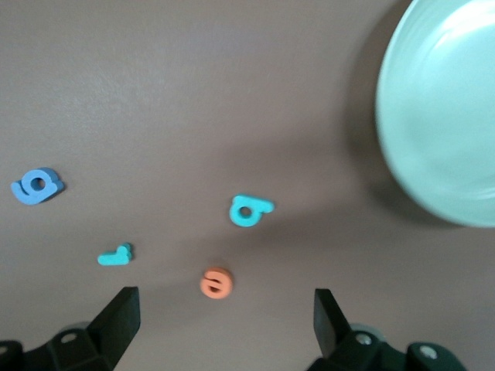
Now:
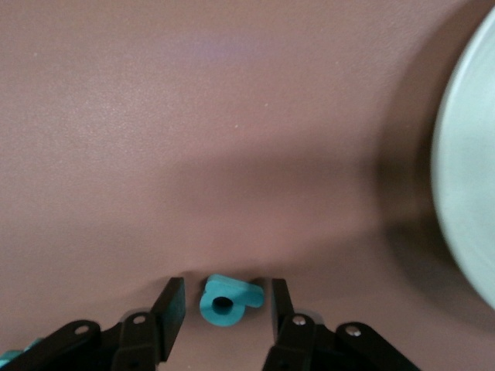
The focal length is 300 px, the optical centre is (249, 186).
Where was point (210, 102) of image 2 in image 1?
[228, 76]
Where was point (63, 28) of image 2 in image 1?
[129, 29]
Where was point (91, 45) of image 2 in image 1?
[149, 40]
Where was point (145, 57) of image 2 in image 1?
[185, 47]
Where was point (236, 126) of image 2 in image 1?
[246, 92]
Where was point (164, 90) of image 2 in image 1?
[198, 69]
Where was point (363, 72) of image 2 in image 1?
[329, 52]
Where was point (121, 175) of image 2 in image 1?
[171, 127]
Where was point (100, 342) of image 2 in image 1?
on the gripper
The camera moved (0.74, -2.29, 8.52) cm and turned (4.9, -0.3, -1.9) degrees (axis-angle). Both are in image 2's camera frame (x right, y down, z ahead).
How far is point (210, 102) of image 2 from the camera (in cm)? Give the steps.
In image 1: (228, 76)
Lens distortion: small
Without the rotation = (228, 76) rotated by (-4.9, 0.3, 1.9) degrees = (233, 104)
Parallax in x = 233 - 210 = 23 px
Pixels from centre = 233 - 249 = -16 px
Depth = (focal length · move right - pixels from centre · move ahead) / parallax = (300 · 0.74 - (-16) · 8.52) / 23 = (222 - (-136.32)) / 23 = 358.32 / 23 = 15.6 cm
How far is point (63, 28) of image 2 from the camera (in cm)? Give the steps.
In image 1: (129, 29)
Lens distortion: small
Without the rotation = (129, 29) rotated by (-4.9, 0.3, 1.9) degrees = (140, 57)
Parallax in x = 140 - 63 = 77 px
Pixels from centre = 140 - 249 = -109 px
Depth = (focal length · move right - pixels from centre · move ahead) / parallax = (300 · 0.74 - (-109) · 8.52) / 77 = (222 - (-928.68)) / 77 = 1150.68 / 77 = 14.9 cm
